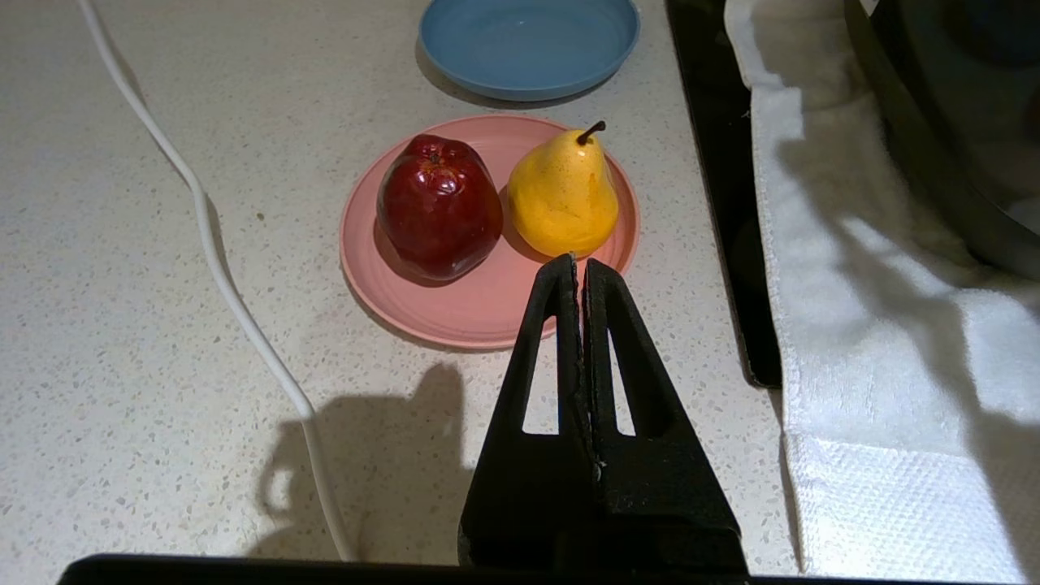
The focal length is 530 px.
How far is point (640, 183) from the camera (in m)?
0.406
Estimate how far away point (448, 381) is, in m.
0.323
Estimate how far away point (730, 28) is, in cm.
49.3
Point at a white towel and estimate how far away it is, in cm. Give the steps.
Position in the image: (853, 325)
Edges: (771, 306), (1005, 274)
Size in the image = √((1005 - 771)² + (306 - 274)²) = 236 px
Physical size ≈ 15.3 cm
Distance from the camera = focal length · physical size / size in the image = 530 · 15.3 / 236 = 34.4 cm
